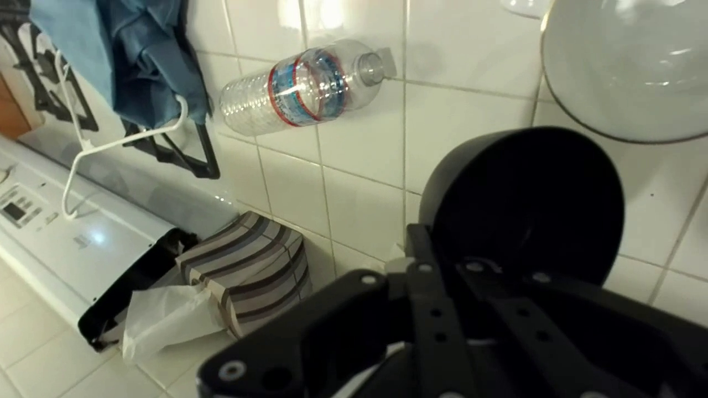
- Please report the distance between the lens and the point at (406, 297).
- around 111 mm
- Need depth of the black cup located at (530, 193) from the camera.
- around 198 mm
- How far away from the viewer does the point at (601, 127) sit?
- around 190 mm
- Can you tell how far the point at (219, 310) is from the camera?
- around 520 mm
